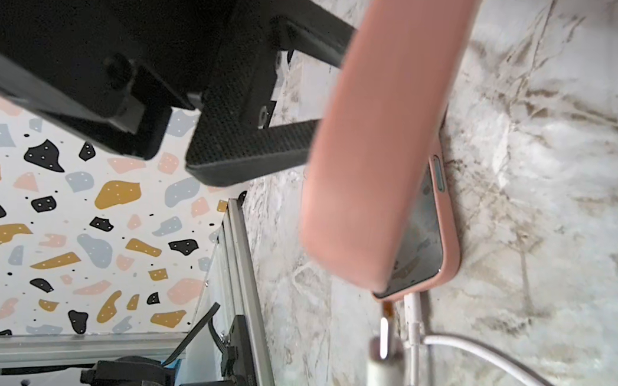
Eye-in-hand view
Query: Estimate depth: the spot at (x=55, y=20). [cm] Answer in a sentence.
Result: From the viewpoint of this photo, the spot at (x=55, y=20) is 8.2 cm away.
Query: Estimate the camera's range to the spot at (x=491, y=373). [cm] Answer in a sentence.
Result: The depth of the spot at (x=491, y=373) is 16.6 cm.
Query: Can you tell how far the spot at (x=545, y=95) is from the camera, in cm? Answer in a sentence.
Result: The camera sees the spot at (x=545, y=95) at a depth of 15.9 cm.
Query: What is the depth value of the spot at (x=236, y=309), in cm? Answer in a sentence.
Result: The distance between the lens and the spot at (x=236, y=309) is 53.7 cm.
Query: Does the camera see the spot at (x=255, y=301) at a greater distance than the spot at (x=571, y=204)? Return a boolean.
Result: true
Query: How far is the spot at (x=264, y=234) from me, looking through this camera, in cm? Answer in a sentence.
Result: As far as I can tell, the spot at (x=264, y=234) is 49.2 cm from the camera.
